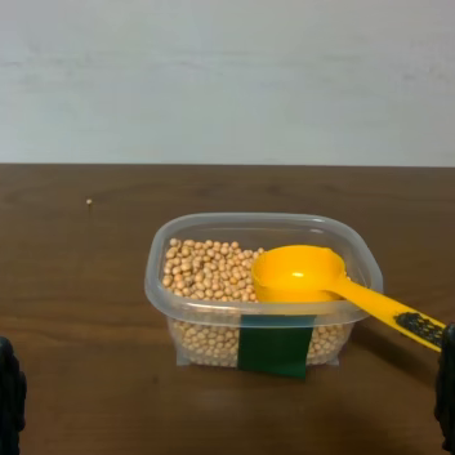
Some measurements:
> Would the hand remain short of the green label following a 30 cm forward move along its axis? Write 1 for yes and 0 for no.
0
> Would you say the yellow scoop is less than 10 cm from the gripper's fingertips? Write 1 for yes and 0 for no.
0
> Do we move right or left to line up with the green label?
From the hand's current position, the green label is to the right.
